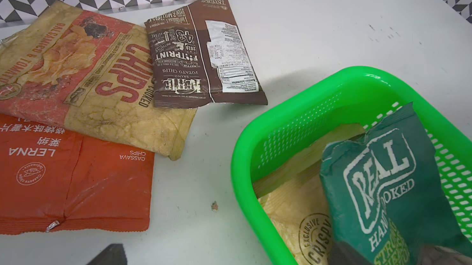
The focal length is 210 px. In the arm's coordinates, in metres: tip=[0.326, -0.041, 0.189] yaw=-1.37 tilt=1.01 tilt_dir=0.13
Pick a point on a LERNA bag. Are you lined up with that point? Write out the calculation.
LERNA bag: pixel (41, 180)
Where the gripper would land, going straight down: (198, 254)
Error right in the image ≈ -0.172 m
Error up in the image ≈ 0.064 m
Image right, in the arm's axes = (cos(yaw), sin(yaw)) = (cos(-1.37), sin(-1.37)) = (0.199, -0.980)
Image up, in the arm's axes = (-sin(yaw), cos(yaw)) = (0.980, 0.199)
Move = error right * image right + error up * image up = -0.172 * (0.199, -0.980) + 0.064 * (0.980, 0.199) = (0.028, 0.181) m
Target = tip + move = (0.326, -0.041) + (0.028, 0.181) = (0.354, 0.140) m
Distance to move = sqrt(0.028^2 + 0.181^2) = 0.183 m
Lined up (within 0.02 m)? 0.183 >= 0.02, so no
